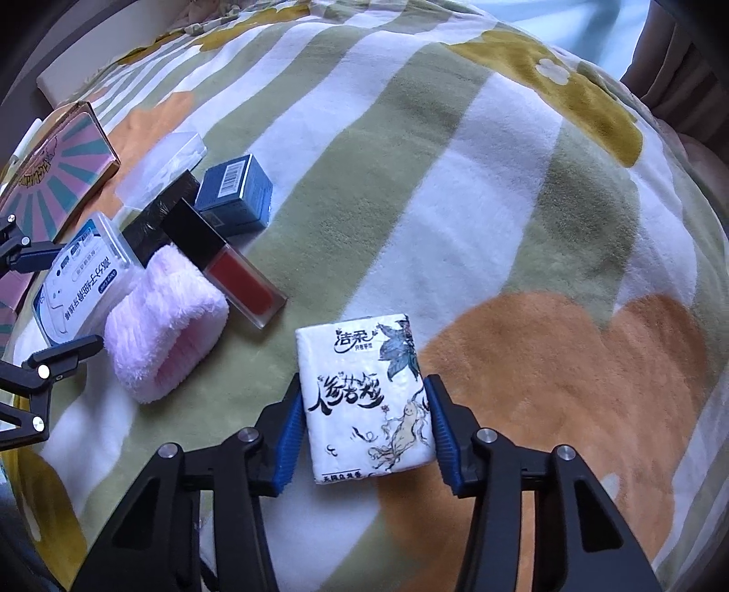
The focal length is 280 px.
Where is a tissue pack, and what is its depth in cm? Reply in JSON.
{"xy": [365, 396], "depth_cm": 9.9}
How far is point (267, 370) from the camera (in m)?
0.13
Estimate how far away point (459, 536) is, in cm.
8.9
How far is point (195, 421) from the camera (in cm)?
11.7
